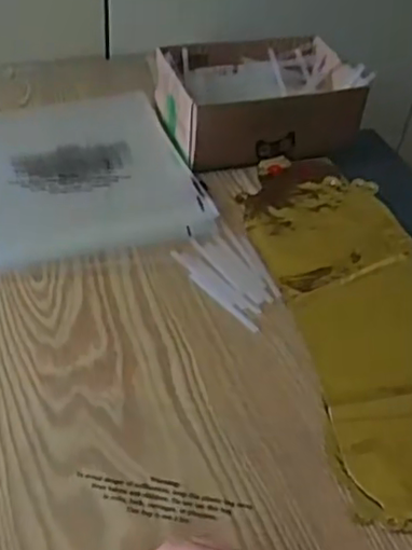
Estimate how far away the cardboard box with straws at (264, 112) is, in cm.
69.7
